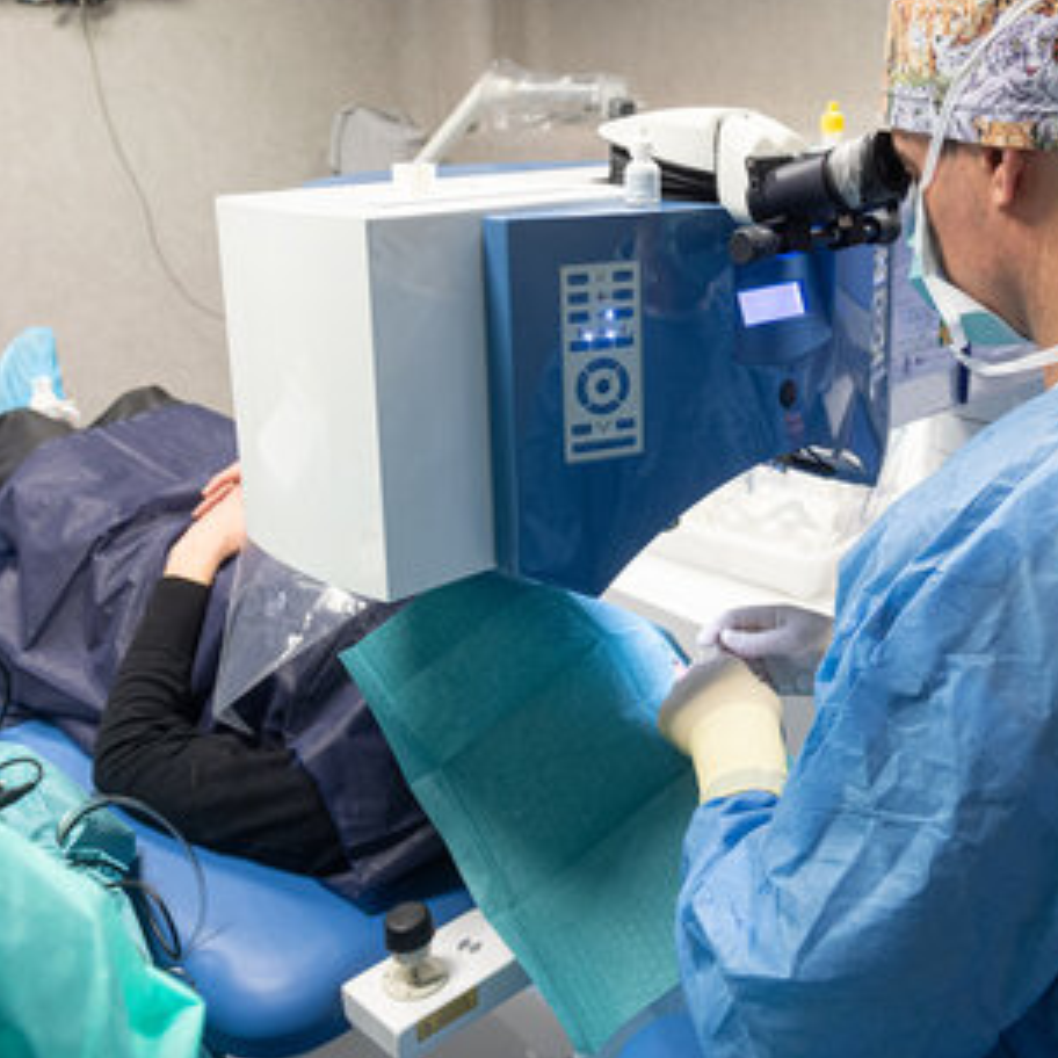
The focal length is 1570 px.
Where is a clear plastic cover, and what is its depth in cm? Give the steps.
Pixel: (273, 624)
Edges: (214, 715), (311, 579)
Apparent size = sqrt((311 - 214)**2 + (715 - 579)**2) = 167 px
Real size ~ 16.6 cm
Depth = focal length * real size / apparent size = 1570 * 16.6 / 167 = 156.1 cm
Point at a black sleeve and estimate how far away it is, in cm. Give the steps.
Pixel: (203, 760)
Edges: (127, 652), (297, 871)
Apparent size = sqrt((297 - 127)**2 + (871 - 652)**2) = 277 px
Real size ~ 26.8 cm
Depth = focal length * real size / apparent size = 1570 * 26.8 / 277 = 151.9 cm
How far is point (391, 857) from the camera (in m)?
1.456
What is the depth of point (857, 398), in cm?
144.5
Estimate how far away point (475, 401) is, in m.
1.204
